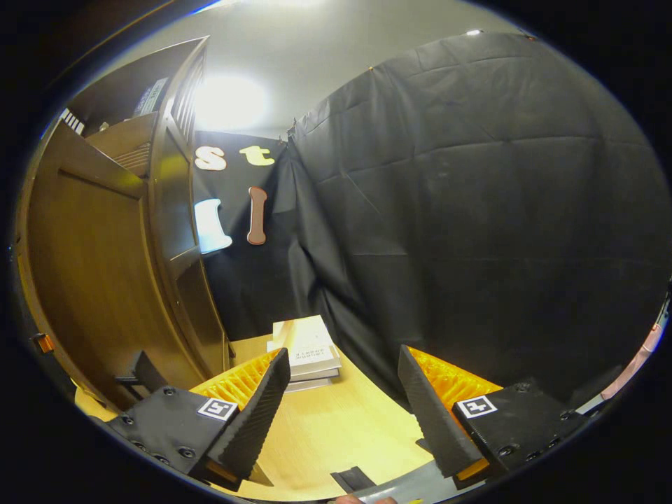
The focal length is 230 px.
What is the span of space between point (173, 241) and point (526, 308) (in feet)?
2.71

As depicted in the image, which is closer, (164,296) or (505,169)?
(164,296)

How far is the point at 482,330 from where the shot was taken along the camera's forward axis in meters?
0.52

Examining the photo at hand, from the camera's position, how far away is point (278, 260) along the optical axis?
1062mm

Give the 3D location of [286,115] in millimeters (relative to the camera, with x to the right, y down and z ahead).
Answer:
(-369, -1132, 1322)

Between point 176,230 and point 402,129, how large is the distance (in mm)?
736

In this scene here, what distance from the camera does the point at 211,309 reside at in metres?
0.53

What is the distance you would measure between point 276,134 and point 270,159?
390mm

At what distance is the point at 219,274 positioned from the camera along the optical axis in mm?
767

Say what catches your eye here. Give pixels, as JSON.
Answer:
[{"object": "light wooden floor", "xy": [341, 434]}]

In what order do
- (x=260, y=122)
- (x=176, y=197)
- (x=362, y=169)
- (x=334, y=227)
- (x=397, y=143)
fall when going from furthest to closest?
(x=260, y=122) > (x=334, y=227) > (x=362, y=169) > (x=397, y=143) > (x=176, y=197)

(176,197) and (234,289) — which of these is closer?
(176,197)

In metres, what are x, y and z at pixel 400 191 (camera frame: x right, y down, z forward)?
(0.210, -0.228, 0.695)

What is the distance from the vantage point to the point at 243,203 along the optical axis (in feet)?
3.13

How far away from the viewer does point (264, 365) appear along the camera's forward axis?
114mm

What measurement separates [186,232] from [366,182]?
646mm

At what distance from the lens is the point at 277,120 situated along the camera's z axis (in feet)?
4.38

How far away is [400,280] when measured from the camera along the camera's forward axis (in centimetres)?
75.2
